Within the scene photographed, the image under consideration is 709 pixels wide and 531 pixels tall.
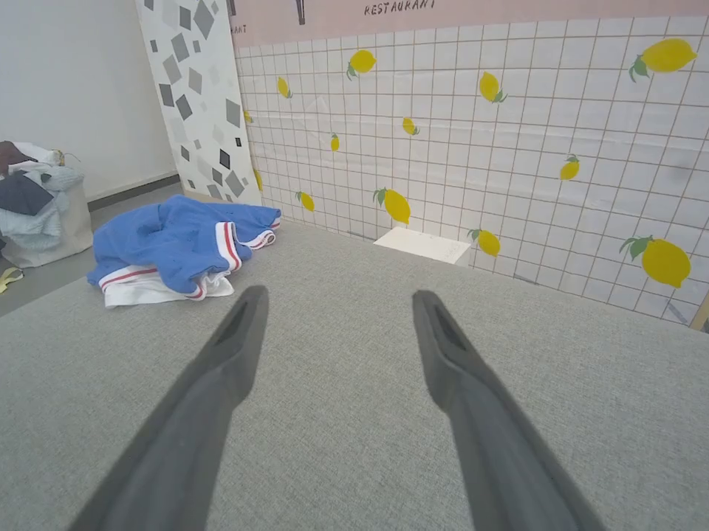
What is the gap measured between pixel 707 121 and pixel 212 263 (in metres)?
0.792

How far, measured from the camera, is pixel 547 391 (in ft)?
0.857

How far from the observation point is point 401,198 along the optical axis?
3.265ft

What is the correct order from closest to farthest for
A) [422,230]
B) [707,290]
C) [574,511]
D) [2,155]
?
1. [574,511]
2. [707,290]
3. [422,230]
4. [2,155]

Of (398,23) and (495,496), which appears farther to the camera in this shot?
(398,23)

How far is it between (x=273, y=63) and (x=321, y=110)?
214mm

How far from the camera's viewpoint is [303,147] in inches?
43.88

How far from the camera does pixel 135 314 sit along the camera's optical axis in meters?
0.358

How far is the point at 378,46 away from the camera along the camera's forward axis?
0.848 metres

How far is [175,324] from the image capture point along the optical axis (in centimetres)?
34.0

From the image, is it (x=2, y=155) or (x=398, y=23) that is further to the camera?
(x=2, y=155)

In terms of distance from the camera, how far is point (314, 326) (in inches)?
12.92

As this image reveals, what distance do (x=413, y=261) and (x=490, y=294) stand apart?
10.3 centimetres

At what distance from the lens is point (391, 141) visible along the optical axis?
93.8 centimetres

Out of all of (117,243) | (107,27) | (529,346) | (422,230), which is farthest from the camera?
(107,27)

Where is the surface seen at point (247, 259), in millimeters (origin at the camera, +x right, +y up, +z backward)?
(-135, 8, -446)

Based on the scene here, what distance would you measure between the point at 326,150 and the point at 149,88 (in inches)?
50.66

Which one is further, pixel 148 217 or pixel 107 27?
pixel 107 27

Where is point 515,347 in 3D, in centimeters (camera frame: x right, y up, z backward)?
(13.0, -6.7, -30.2)

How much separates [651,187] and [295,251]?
2.182 feet

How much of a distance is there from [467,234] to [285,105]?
0.659 metres

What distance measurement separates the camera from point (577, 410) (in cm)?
24.7

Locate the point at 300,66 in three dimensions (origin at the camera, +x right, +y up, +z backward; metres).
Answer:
(-0.150, 0.557, -0.989)
